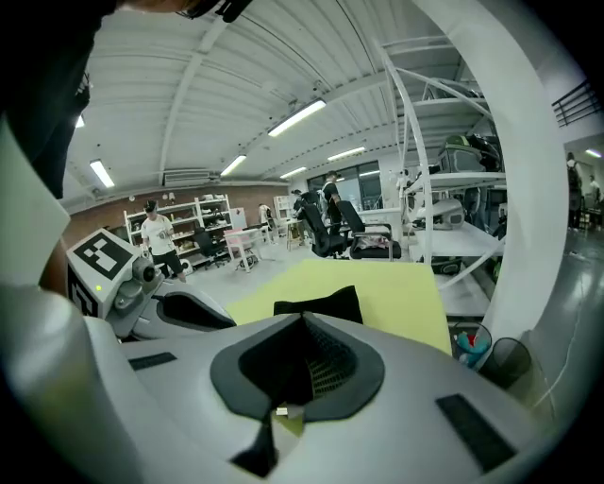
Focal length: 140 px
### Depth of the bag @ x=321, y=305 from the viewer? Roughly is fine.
12in

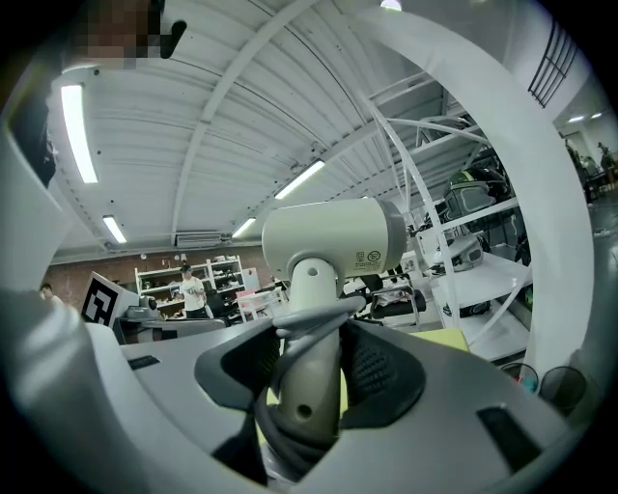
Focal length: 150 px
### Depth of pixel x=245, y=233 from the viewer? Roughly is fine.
197in

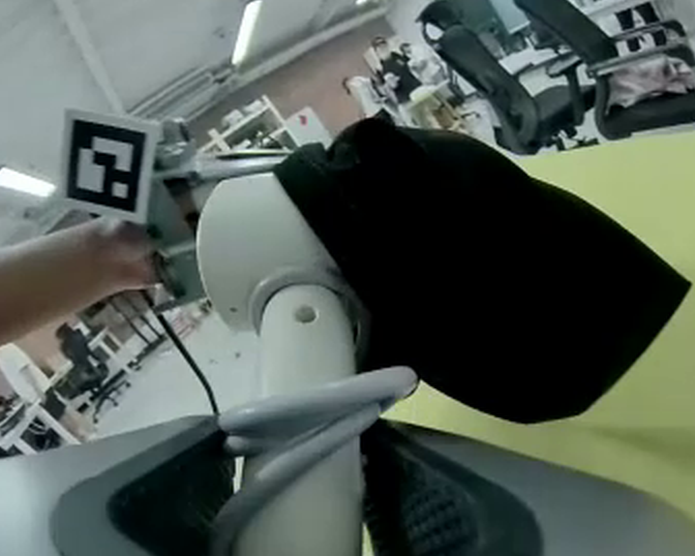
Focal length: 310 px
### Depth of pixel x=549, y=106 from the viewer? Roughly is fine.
51in

